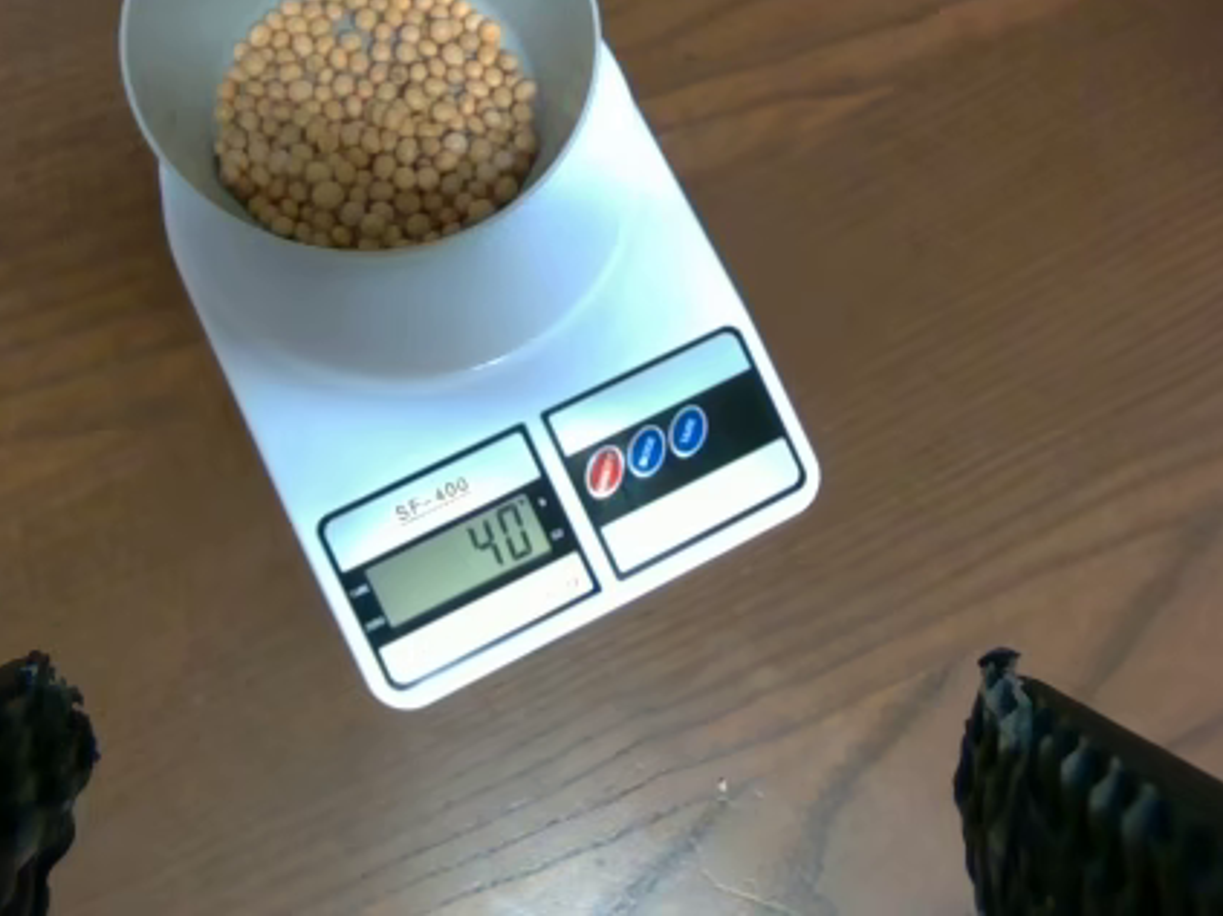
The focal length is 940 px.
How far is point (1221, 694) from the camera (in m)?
0.307
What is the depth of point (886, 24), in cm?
34.5
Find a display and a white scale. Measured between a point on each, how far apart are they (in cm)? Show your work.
Display: pixel (495, 541), depth ≈ 27.9 cm
White scale: pixel (513, 486), depth ≈ 28.1 cm
Gap in the image plane ≈ 1.7 cm
Depth gap = 28.1 - 27.9 = 0.2 cm
Distance = √(gap in the image plane² + depth gap²) = √(1.7² + 0.2²) = 1.7 cm
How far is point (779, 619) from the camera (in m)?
0.300
